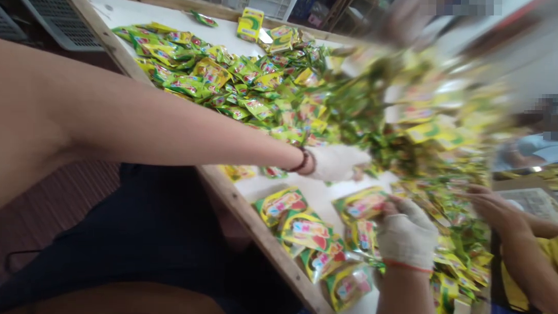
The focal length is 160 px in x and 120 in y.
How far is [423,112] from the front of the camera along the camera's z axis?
0.44 m

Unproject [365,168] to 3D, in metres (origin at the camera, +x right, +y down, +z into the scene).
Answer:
(0.226, 0.041, 0.422)

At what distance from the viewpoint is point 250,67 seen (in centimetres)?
36.6

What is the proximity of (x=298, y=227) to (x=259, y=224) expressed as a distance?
0.06 meters

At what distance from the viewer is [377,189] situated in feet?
0.89

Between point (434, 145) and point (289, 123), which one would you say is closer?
point (289, 123)

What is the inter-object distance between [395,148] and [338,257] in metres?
0.43

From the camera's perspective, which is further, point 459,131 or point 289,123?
point 459,131

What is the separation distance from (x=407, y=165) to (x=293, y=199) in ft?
1.46

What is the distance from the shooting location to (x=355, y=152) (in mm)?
246

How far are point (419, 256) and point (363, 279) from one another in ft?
0.40

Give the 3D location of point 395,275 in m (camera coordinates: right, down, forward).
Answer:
(0.158, 0.214, 0.204)

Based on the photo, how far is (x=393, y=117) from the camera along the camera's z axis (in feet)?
1.45

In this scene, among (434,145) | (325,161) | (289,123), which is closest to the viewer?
(325,161)

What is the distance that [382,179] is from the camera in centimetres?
44.3

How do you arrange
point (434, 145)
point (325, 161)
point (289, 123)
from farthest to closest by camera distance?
point (434, 145)
point (289, 123)
point (325, 161)

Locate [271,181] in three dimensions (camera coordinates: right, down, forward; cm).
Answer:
(-1.4, 6.0, 29.0)

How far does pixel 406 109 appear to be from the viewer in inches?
17.41

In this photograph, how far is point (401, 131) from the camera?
45.2 cm

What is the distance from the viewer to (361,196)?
263 millimetres

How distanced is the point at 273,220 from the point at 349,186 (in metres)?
0.23

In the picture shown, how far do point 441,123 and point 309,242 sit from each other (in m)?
0.53
